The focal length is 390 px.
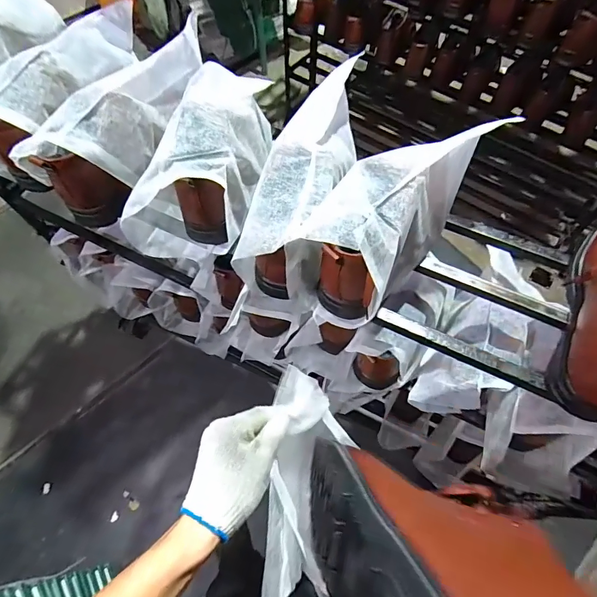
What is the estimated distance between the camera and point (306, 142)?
1.586ft

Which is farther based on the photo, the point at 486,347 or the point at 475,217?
the point at 475,217

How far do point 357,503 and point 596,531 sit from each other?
1726 mm

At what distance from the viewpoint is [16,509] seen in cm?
139.9

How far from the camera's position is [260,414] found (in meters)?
0.43

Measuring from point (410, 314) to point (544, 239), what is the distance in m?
1.86

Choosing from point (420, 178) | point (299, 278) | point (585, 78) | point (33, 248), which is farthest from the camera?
point (33, 248)

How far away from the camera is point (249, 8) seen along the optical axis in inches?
87.19

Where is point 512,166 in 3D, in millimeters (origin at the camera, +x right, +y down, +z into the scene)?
(1239, -762, 2243)

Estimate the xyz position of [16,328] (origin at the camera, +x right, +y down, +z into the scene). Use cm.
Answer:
(-125.7, 13.5, 172.3)

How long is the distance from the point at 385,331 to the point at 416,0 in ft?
4.51

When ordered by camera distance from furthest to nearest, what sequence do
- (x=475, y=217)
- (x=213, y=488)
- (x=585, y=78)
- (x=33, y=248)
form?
(x=475, y=217) > (x=33, y=248) > (x=585, y=78) > (x=213, y=488)

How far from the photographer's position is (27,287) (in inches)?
70.92

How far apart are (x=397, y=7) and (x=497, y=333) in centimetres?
151.3

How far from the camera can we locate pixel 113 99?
21.26 inches

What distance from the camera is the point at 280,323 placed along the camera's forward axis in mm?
768

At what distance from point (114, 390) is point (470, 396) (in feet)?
4.77

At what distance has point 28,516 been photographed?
1384 millimetres

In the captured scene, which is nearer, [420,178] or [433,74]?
[420,178]

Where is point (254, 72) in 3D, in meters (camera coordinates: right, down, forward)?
(-0.290, -1.477, 2.532)

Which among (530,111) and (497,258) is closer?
(497,258)

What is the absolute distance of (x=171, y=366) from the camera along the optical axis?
160.2 cm

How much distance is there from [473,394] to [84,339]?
169.4 cm
